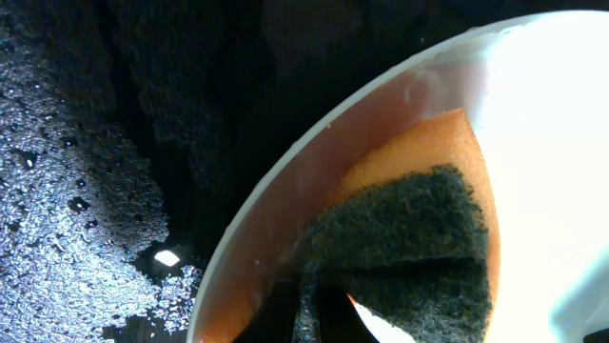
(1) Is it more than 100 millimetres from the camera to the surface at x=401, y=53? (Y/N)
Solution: N.
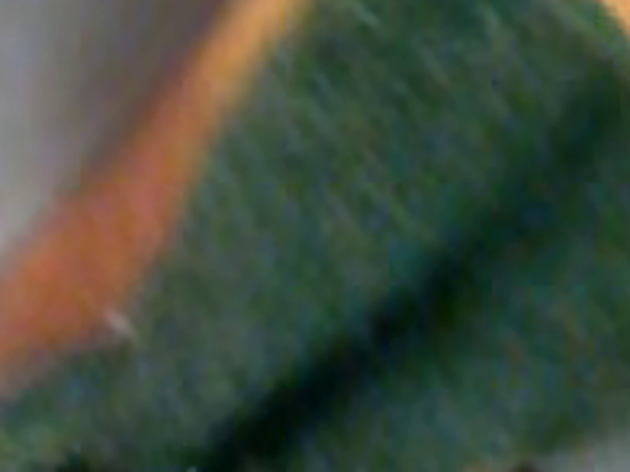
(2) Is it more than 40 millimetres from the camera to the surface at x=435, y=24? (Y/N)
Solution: Y.
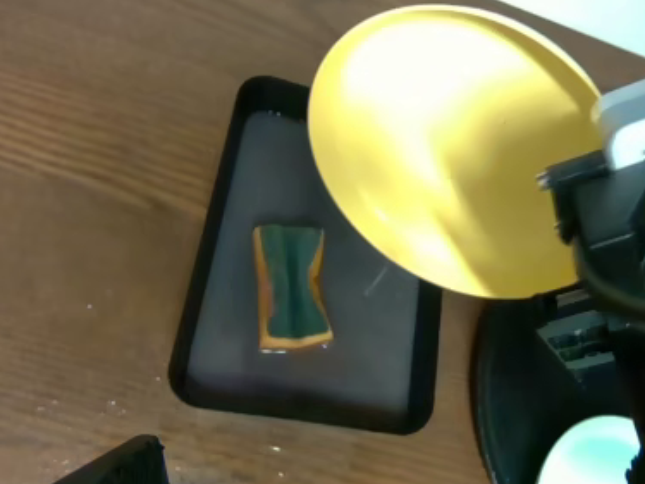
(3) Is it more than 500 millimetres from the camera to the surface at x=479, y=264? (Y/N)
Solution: N.
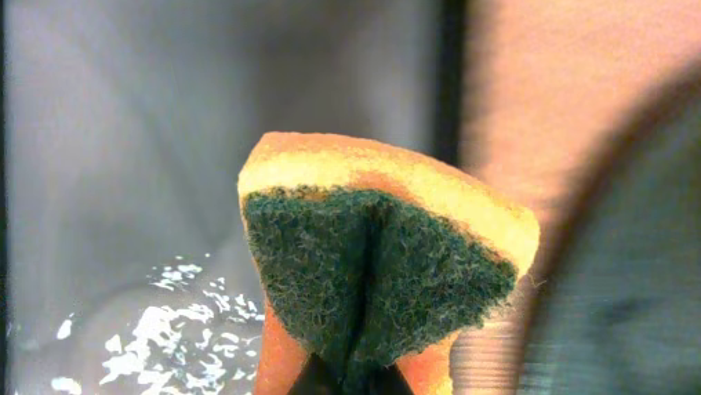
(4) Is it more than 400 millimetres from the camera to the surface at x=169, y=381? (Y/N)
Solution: N.
